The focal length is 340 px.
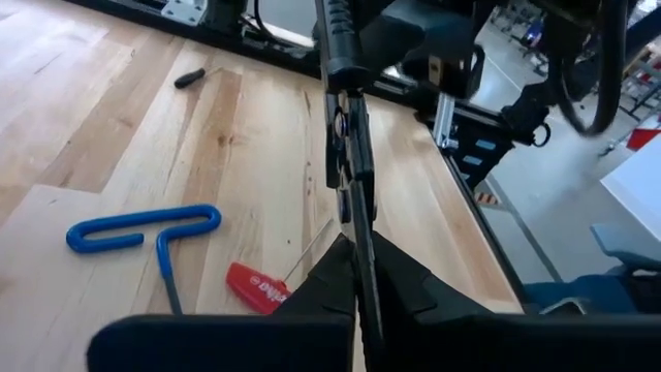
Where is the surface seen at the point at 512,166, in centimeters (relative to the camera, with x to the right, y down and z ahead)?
(135.8, -16.5, 250.8)

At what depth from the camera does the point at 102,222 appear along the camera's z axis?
0.239m

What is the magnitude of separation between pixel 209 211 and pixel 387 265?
23.3 cm

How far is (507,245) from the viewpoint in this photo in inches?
69.42

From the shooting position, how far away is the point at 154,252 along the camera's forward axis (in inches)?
9.61

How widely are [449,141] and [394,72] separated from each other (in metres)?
0.217

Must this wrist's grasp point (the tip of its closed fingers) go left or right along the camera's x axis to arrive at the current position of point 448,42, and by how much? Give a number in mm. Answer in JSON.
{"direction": "right", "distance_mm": 49}

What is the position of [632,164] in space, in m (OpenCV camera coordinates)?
(2.471, -0.197, 2.725)

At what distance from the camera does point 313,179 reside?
0.370 m

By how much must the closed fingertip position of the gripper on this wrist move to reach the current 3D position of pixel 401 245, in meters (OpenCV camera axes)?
(0.061, 0.040, 0.237)

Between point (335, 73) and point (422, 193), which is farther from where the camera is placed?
point (422, 193)

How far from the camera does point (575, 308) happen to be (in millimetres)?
299

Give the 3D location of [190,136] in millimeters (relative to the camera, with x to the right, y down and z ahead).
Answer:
(-148, -54, 346)

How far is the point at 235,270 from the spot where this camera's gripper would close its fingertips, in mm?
164

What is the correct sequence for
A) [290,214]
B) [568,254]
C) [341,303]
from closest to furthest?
[341,303]
[290,214]
[568,254]

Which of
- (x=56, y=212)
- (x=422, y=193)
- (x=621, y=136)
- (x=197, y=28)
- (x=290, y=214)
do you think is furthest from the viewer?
(x=621, y=136)

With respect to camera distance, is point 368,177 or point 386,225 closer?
point 368,177

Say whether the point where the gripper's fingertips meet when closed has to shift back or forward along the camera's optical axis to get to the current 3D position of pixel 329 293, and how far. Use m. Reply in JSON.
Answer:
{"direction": "back", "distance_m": 0.045}

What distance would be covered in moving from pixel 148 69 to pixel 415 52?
1.183 ft

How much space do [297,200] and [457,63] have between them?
200mm

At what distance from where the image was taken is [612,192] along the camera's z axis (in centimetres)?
279.9

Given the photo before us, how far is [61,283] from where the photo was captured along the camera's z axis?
0.208 metres

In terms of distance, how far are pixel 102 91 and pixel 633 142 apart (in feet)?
13.300

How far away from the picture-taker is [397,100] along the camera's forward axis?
1.979 feet

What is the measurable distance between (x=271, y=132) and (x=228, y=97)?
0.077 metres

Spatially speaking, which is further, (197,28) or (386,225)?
(197,28)

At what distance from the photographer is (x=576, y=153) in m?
3.281
